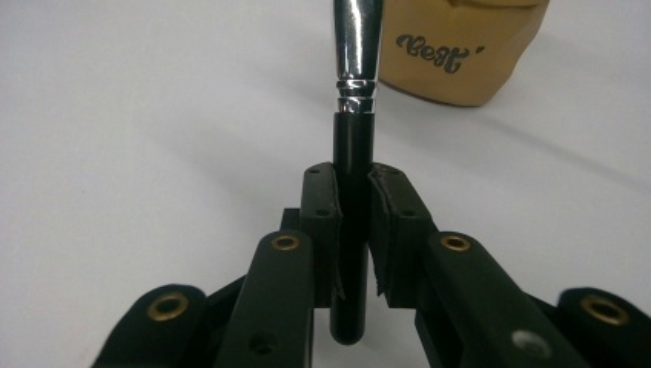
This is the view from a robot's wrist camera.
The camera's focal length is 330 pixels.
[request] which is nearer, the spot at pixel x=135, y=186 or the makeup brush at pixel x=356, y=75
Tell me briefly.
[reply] It's the makeup brush at pixel x=356, y=75.
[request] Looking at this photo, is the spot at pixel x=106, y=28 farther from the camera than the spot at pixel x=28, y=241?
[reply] Yes.
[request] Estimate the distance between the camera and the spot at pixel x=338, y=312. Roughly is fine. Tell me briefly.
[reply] About 9 centimeters from the camera.
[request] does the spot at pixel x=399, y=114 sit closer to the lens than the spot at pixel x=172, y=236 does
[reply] No.
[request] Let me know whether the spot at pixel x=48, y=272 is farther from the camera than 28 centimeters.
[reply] No.
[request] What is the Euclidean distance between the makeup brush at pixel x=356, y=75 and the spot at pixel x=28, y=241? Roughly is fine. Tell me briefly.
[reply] Roughly 16 centimeters.
